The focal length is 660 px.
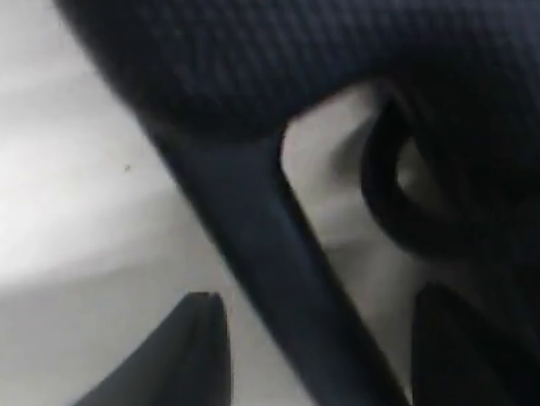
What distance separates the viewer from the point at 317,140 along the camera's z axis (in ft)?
0.44

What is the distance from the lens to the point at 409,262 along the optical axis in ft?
0.48

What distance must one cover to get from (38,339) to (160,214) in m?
0.04

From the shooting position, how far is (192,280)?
0.14 m

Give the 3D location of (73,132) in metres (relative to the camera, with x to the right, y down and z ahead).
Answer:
(-0.037, -0.013, 0.128)

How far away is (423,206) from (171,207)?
0.05m

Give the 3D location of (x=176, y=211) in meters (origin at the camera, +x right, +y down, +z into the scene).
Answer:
(-0.019, 0.002, 0.135)

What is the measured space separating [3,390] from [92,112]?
0.06 meters

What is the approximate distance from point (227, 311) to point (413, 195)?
0.05 meters

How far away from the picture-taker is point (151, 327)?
0.14 meters

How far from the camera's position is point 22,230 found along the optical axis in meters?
0.13

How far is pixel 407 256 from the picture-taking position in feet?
0.48

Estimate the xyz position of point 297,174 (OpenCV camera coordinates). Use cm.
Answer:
(0.6, -0.6, 13.6)

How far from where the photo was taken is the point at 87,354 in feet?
0.46

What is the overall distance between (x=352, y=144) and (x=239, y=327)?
4.7 centimetres

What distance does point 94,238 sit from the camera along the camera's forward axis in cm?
13.4

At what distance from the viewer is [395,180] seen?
134mm

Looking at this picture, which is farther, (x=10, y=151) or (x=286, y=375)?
(x=286, y=375)

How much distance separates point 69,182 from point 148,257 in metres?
0.02
